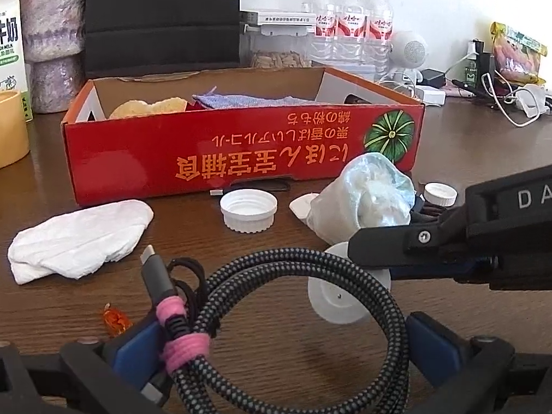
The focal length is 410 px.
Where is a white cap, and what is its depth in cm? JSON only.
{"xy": [250, 211], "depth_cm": 28.7}
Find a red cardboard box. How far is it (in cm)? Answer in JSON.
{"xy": [195, 149], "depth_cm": 31.5}
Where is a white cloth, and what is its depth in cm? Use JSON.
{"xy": [71, 245], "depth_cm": 24.2}
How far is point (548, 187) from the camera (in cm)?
10.5
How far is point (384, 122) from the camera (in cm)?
36.7
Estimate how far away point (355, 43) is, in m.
0.735
